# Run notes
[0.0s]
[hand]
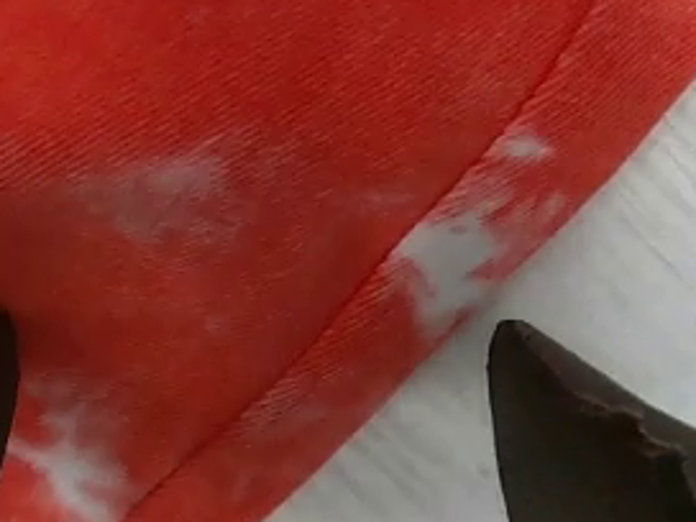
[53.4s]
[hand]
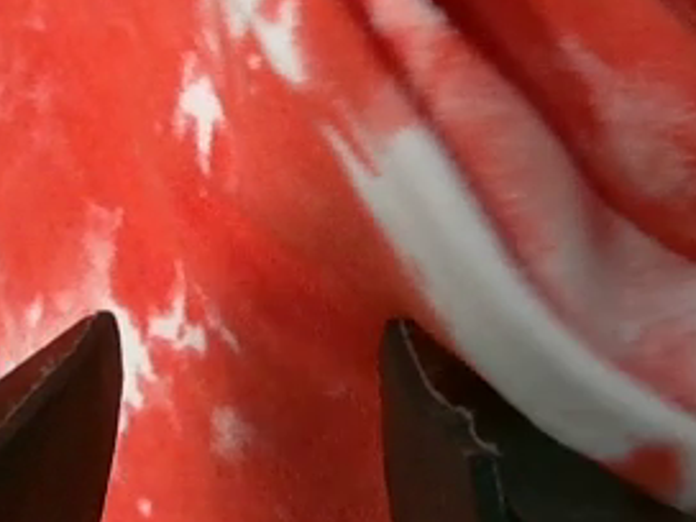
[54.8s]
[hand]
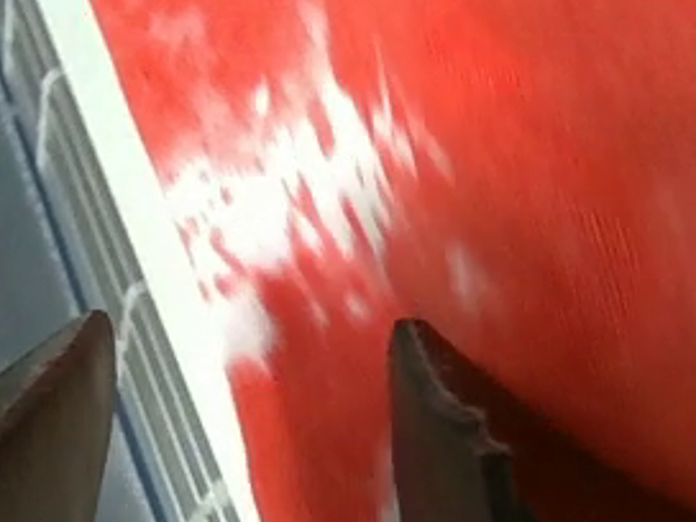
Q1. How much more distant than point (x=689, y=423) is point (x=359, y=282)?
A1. 4.5 cm

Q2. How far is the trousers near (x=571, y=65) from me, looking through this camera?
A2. 11.5 cm

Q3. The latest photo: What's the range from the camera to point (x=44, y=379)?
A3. 11.3 cm

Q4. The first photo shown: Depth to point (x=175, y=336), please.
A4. 14.3 cm

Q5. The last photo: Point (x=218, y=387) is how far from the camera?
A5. 26.9 cm

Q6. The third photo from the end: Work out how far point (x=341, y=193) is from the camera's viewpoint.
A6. 13.4 cm

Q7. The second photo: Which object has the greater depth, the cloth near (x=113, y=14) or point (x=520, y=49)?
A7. The cloth near (x=113, y=14)

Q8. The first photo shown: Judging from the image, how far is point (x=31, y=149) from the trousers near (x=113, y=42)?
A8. 1.8 cm

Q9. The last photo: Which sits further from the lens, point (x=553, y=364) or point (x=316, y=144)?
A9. Point (x=316, y=144)

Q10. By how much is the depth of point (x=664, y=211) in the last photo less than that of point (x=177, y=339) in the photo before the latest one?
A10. 6.3 cm

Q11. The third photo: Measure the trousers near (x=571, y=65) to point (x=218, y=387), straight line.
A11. 17.6 cm

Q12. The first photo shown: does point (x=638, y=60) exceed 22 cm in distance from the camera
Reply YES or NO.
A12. NO

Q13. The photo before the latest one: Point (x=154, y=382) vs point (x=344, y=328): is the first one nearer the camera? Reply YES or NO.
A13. NO

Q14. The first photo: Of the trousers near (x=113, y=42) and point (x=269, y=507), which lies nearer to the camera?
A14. The trousers near (x=113, y=42)

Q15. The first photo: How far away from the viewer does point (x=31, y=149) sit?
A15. 12.8 cm

